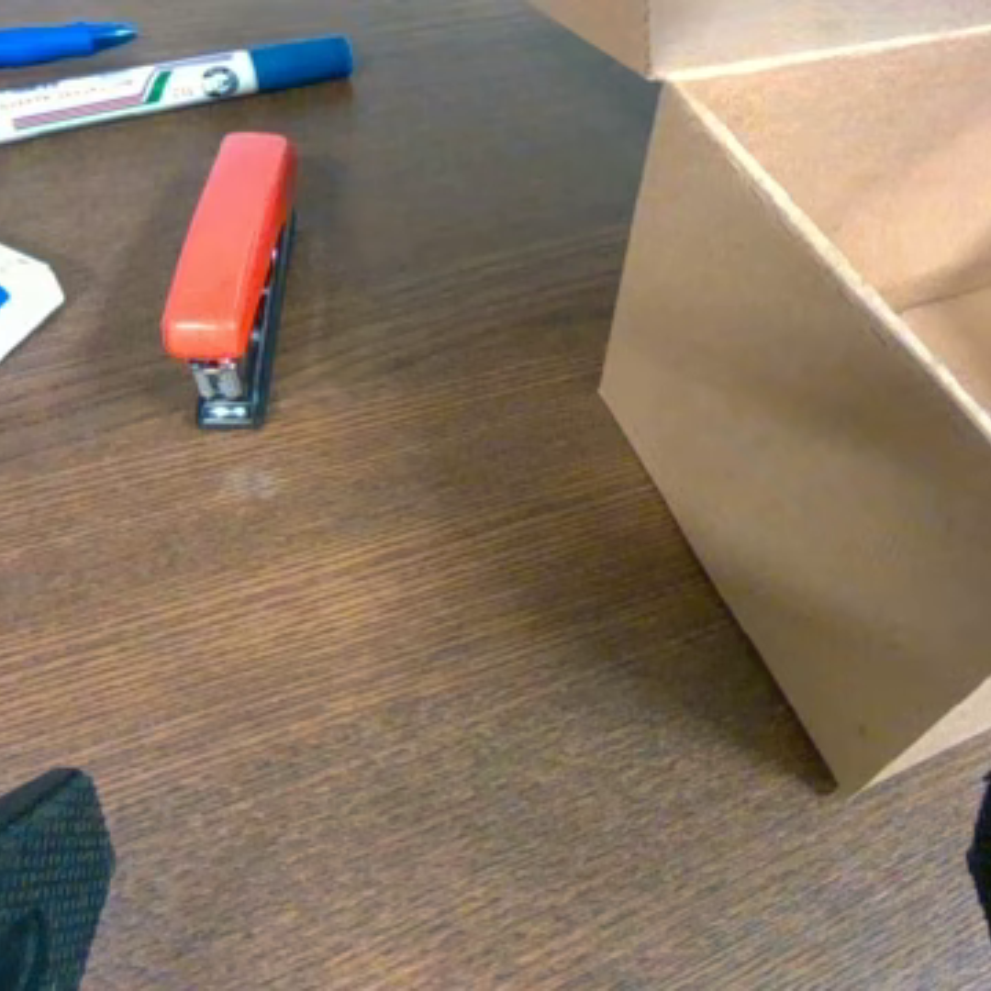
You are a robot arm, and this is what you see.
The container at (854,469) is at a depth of 17 cm.
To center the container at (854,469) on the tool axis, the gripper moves 6 cm to the right and 0 cm up.
